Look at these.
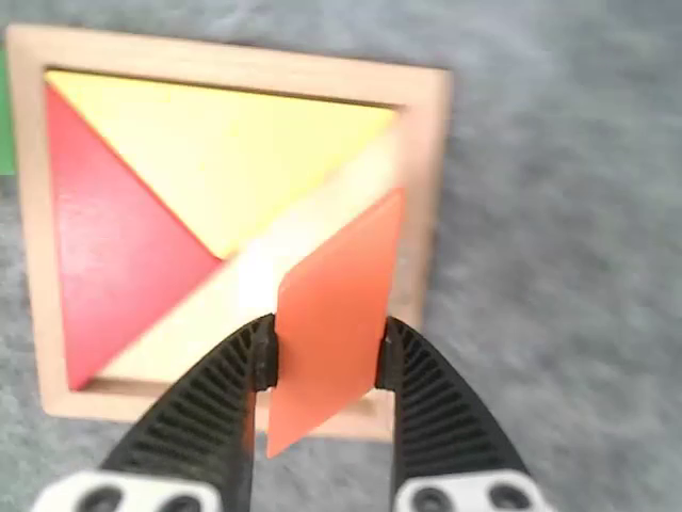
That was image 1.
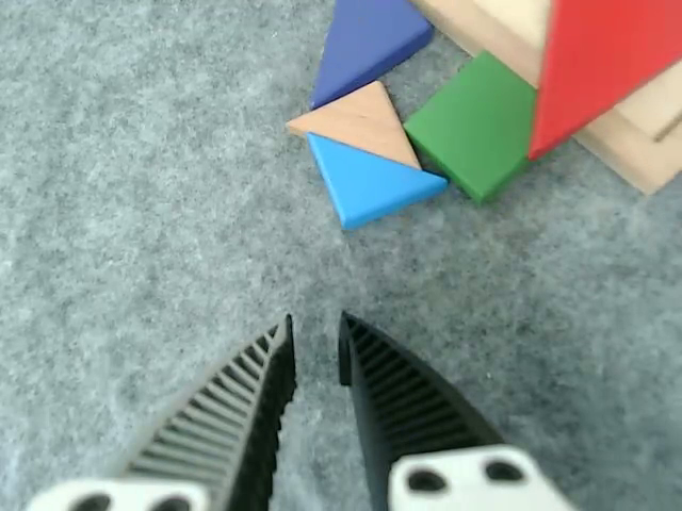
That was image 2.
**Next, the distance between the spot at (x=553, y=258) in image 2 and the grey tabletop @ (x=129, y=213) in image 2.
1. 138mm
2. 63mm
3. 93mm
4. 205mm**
1.

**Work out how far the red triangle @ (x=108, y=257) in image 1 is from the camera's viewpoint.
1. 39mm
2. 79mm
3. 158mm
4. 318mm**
3.

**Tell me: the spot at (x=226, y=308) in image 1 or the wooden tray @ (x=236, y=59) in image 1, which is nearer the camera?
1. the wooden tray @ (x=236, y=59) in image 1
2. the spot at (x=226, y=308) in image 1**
1.

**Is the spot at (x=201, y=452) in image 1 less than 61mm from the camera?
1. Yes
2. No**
2.

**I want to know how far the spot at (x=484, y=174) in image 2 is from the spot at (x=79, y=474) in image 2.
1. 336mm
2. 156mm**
2.

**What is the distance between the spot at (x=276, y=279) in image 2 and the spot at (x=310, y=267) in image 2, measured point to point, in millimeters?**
11mm

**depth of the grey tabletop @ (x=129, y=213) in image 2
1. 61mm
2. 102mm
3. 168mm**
3.

